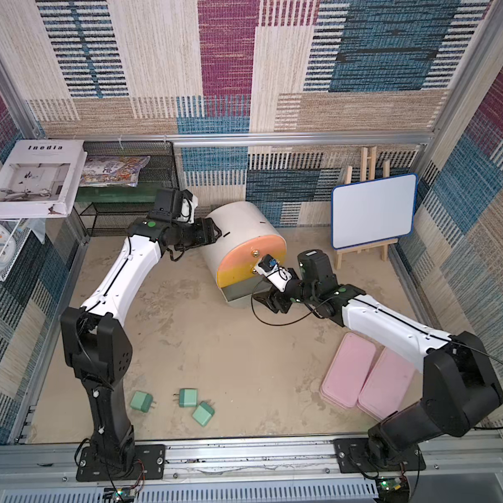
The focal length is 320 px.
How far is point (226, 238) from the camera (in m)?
0.892
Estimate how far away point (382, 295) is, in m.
1.041
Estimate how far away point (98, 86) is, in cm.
84.2
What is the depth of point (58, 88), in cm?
84.6
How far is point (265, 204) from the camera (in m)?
1.185
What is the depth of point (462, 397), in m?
0.443
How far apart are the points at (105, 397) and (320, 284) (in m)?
0.471
